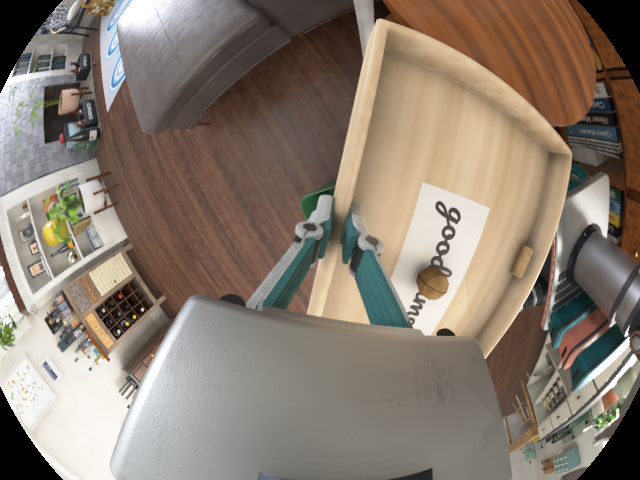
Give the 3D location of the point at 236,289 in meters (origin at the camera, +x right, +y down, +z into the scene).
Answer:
(-0.584, 0.346, 1.379)

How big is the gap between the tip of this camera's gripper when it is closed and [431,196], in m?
0.100

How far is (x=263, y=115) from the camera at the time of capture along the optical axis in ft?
2.815

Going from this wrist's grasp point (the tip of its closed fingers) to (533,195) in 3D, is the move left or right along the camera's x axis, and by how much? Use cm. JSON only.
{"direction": "right", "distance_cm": 27.5}

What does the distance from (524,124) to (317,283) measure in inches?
12.12

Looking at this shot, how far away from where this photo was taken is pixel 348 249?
136 mm

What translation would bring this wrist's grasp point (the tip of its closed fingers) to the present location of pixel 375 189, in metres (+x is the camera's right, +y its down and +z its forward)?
(0.036, -0.029, 0.015)

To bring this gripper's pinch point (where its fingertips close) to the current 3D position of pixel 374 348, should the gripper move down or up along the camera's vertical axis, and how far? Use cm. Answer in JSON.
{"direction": "down", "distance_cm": 4.5}

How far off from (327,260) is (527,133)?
0.298 m

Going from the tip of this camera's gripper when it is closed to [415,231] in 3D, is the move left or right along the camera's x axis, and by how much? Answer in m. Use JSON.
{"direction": "right", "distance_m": 0.082}

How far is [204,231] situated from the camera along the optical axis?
1233mm

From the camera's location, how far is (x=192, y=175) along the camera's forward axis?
3.548 feet

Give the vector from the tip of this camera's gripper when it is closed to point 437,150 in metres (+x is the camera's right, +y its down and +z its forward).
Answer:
(0.099, -0.069, -0.001)

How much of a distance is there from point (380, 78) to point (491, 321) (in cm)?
36.4

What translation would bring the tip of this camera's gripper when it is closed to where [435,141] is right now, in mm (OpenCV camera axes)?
(96, -77, -4)

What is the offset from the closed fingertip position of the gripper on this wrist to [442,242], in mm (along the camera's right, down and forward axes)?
(118, 20, 32)

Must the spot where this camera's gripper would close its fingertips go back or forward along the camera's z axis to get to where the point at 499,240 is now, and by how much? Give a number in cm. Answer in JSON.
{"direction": "forward", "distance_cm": 3.1}

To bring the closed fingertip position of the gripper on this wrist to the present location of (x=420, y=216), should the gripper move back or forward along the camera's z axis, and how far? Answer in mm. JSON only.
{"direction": "forward", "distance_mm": 22}

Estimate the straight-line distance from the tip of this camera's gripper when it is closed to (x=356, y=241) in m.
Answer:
0.037

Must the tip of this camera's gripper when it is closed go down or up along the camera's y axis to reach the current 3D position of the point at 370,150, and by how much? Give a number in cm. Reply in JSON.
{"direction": "up", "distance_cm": 6.2}
